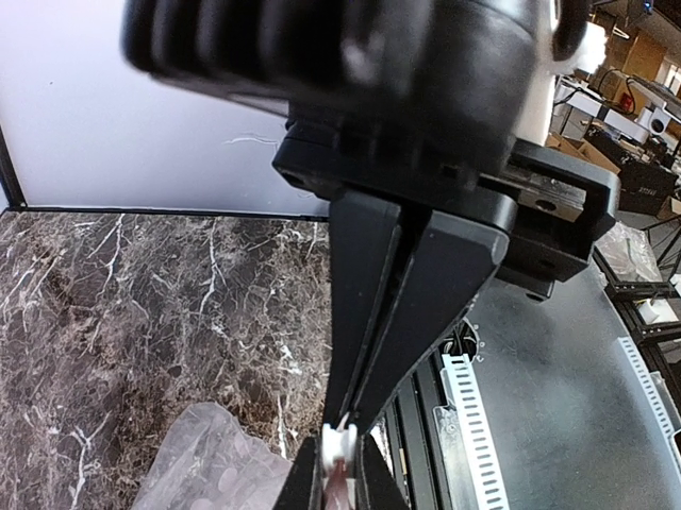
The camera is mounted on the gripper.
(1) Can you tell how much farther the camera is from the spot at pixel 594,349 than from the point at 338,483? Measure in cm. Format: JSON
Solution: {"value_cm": 40}
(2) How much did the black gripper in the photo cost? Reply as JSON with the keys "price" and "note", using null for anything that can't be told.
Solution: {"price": null, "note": "The price can't be told from the photo."}
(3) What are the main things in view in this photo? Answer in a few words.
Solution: Black robot gripper, marbled surface, clear plastic bag, metal strips, cluttered background
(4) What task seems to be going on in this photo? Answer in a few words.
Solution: A gripper pinching a small whitish object
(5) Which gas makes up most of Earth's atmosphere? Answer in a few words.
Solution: Nitrogen
